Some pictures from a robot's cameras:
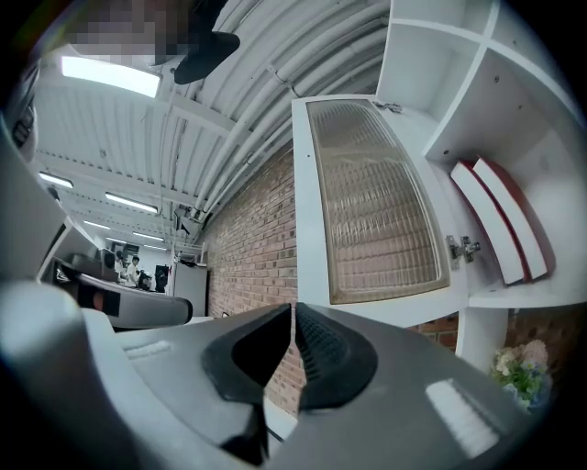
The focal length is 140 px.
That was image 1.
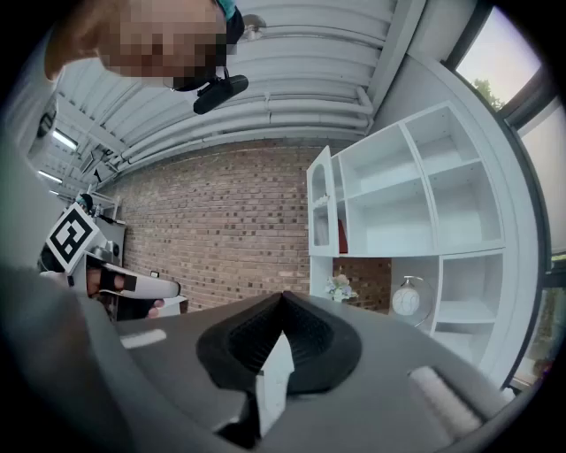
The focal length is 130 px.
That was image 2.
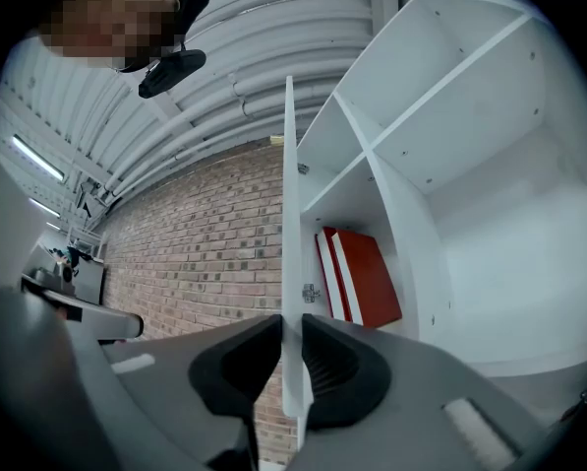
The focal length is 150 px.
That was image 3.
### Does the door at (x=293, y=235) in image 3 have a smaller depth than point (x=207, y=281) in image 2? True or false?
true

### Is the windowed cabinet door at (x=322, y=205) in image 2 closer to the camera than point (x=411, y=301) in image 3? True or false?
false

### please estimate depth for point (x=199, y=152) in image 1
155.0 cm

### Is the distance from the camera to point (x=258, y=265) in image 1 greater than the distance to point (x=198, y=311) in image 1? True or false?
false

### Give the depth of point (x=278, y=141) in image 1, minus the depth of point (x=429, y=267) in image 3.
101.8 cm

